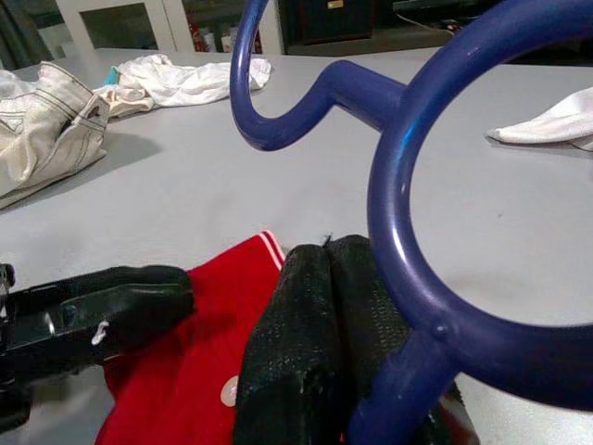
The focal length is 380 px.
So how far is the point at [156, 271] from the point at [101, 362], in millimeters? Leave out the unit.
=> 49
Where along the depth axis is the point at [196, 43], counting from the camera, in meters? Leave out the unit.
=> 1.274
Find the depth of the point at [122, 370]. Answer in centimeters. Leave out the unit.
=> 18.0
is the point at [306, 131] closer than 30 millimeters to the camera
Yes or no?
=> No
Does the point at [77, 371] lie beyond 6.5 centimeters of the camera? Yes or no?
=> Yes
